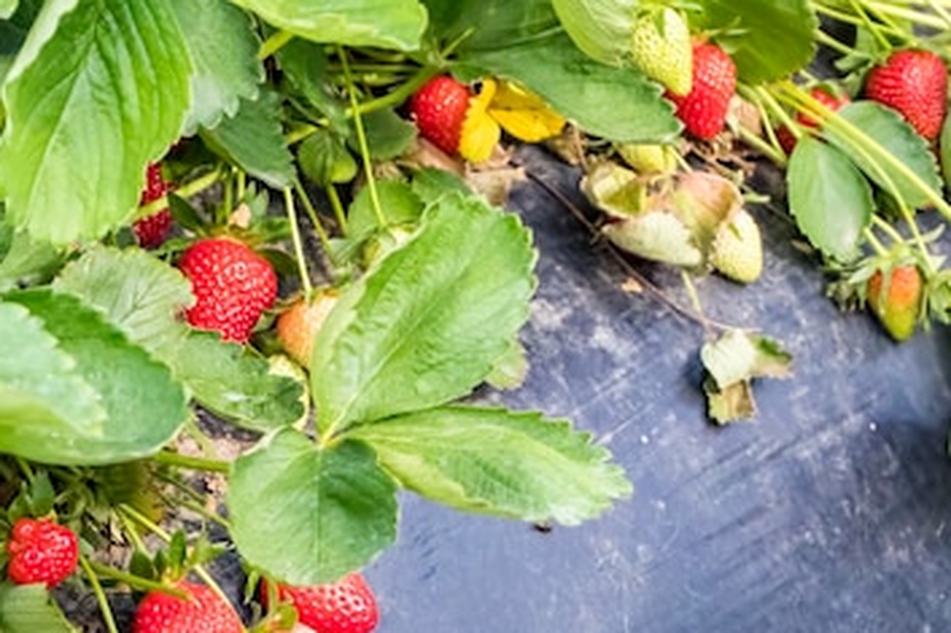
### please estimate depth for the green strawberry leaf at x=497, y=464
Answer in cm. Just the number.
82.2

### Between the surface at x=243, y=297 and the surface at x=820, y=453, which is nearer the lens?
surface at x=243, y=297

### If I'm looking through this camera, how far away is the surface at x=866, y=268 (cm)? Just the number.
119.4

